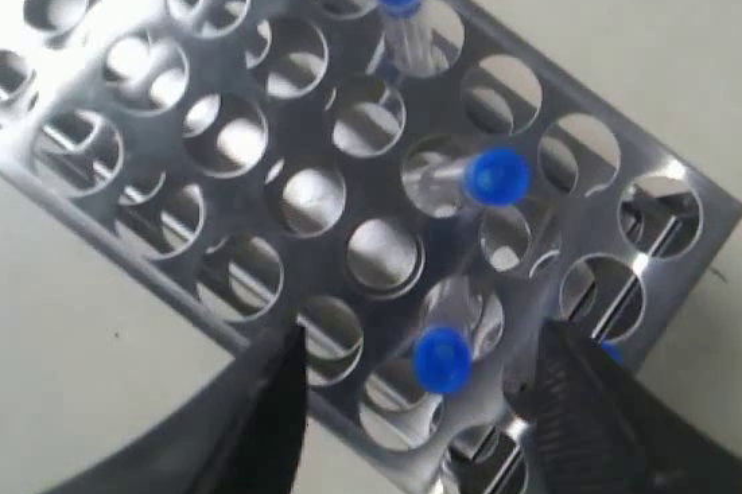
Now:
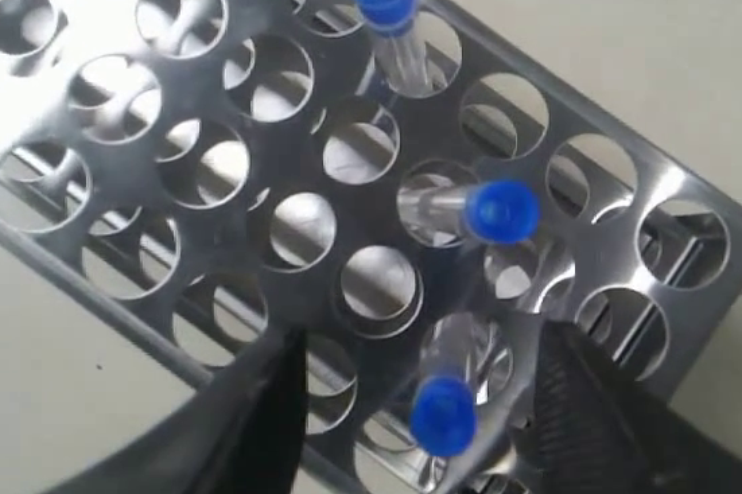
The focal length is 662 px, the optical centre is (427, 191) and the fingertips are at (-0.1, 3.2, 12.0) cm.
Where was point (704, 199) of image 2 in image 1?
[681, 177]
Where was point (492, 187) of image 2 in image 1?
[488, 155]
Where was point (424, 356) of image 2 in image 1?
[424, 316]
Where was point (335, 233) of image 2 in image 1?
[345, 203]
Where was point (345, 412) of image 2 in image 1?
[351, 366]
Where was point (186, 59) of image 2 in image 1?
[210, 38]
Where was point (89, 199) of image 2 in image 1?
[121, 166]
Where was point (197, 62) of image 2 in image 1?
[220, 40]
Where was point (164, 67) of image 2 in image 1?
[192, 44]
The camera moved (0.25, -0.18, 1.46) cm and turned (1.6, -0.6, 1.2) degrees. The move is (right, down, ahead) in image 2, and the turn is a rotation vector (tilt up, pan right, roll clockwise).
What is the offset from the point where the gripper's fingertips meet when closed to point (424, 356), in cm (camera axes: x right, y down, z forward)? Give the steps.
Match in image 1: (424, 316)
Lens distortion: small
Without the rotation = (424, 316) rotated by (-1.6, 0.6, -1.2) degrees = (434, 335)
Shift in y = 335 - 356 = -21 px
Pixels from centre = 335 - 191 = 144 px
Depth = (focal length * move down - pixels from centre * move ahead) / shift = (662 * (-0.18) - 144 * 1.46) / (-21) = (-119.16 - 210.24) / (-21) = -329.4 / (-21) = 15.7 cm
Right of the camera = (x - centre x) * depth / focal length = (424 - 427) * 15.7 / 662 = -0.1 cm
Down from the camera = (y - centre y) * depth / focal length = (356 - 191) * 15.7 / 662 = 3.9 cm
Offset = (right, down, depth) - fingertips = (-0.1, 3.9, 15.7) - (-0.1, 3.2, 12.0) = (0.0, 0.7, 3.7) cm
Between the fingers? no
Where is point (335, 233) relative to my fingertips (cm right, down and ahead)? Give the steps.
Match in image 1: (345, 203)
Lens distortion: small
Without the rotation = (345, 203) rotated by (-1.6, 0.6, -1.2) degrees = (352, 223)
Shift in x = 352 - 335 = 17 px
Pixels from centre = 352 - 427 = -75 px
Depth = (focal length * move right - pixels from centre * move ahead) / shift = (662 * 0.25 - (-75) * 1.46) / 17 = (165.5 - (-109.5)) / 17 = 275 / 17 = 16.2 cm
Right of the camera = (x - centre x) * depth / focal length = (335 - 427) * 16.2 / 662 = -2.3 cm
Down from the camera = (y - centre y) * depth / focal length = (233 - 191) * 16.2 / 662 = 1.0 cm
Offset = (right, down, depth) - fingertips = (-2.3, 1.0, 16.2) - (-0.1, 3.2, 12.0) = (-2.2, -2.2, 4.2) cm
Between the fingers? no
